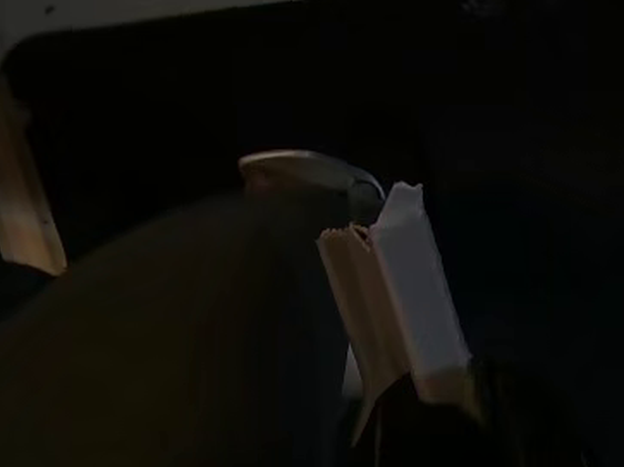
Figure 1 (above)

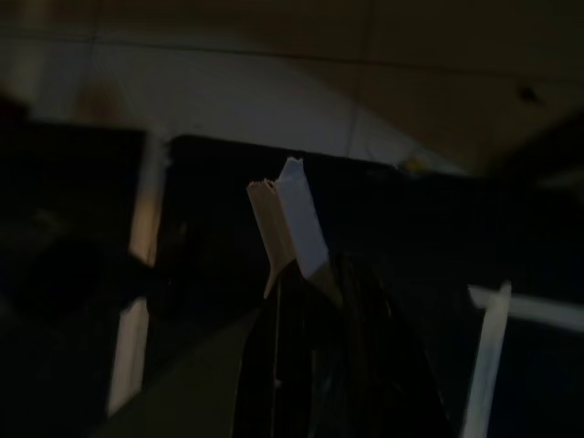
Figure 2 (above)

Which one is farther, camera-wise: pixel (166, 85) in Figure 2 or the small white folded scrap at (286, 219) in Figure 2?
I'd go with pixel (166, 85) in Figure 2.

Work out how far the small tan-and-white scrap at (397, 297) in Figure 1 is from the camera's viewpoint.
I'd say 88 millimeters.

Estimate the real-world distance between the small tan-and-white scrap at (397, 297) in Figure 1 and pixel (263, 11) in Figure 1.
Best guess: 552 millimeters.

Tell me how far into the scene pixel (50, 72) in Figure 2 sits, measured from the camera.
About 879 millimeters from the camera.

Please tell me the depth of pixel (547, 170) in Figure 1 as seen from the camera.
Roughly 563 millimeters from the viewpoint.

